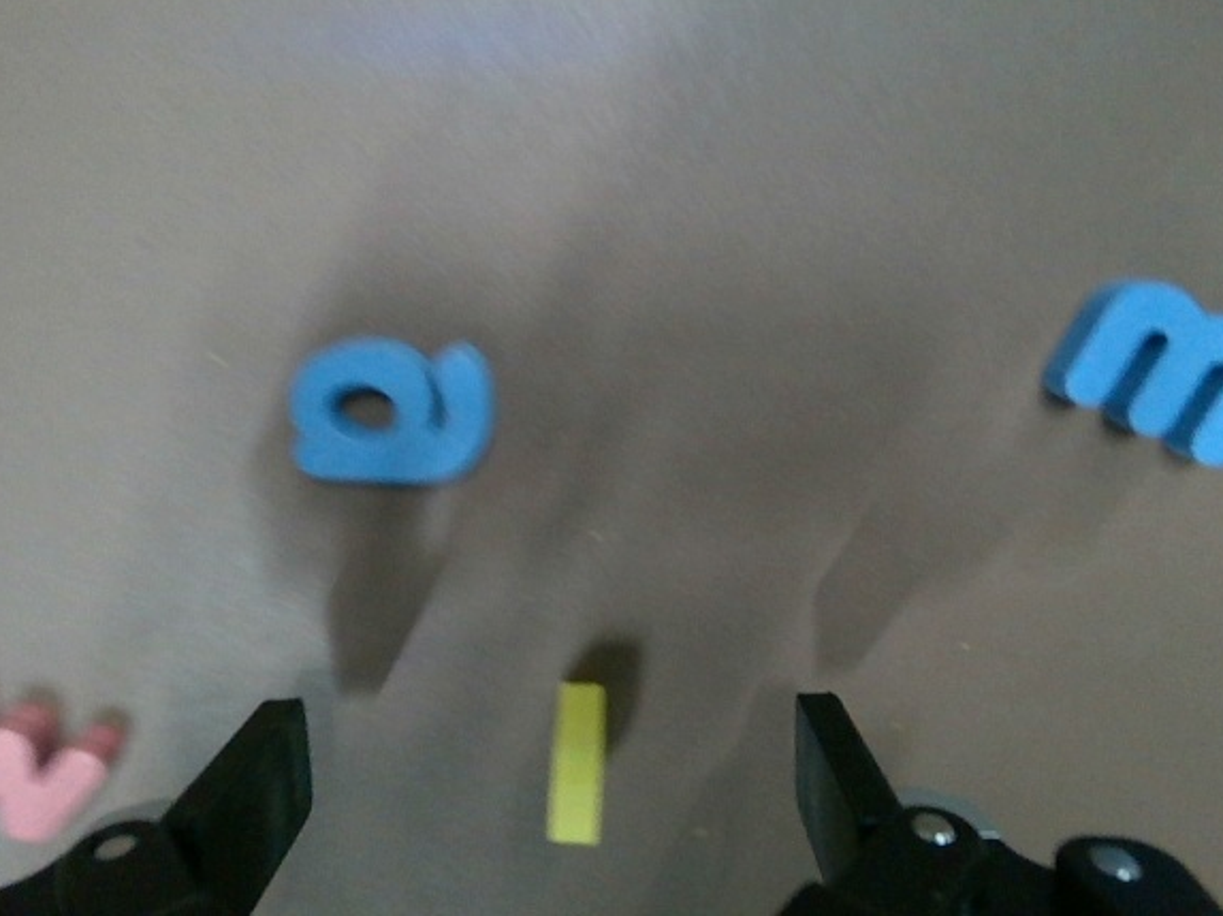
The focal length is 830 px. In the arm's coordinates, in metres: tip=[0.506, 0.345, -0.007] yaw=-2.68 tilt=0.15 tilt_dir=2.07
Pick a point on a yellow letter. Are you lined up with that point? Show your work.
Yellow letter: at (577, 763)
Where the gripper would land: (554, 707)
Gap right in the image ≈ 0.005 m
Gap up in the image ≈ 0.004 m
Image right, in the arm's axes = (cos(yaw), sin(yaw)) = (cos(-2.68), sin(-2.68)) = (-0.895, -0.445)
Image up, in the arm's axes = (-sin(yaw), cos(yaw)) = (0.445, -0.895)
Move = gap right · image right + gap up · image up = 0.005 · (-0.895, -0.445) + 0.004 · (0.445, -0.895) = (-0.003, -0.006) m
New position = tip + move = (0.506, 0.345) + (-0.003, -0.006) = (0.503, 0.339) m
Length of the move = √((-0.003)² + (-0.006)²) = 0.007 m
Lined up (within 0.02 m)? 0.007 < 0.02, so yes
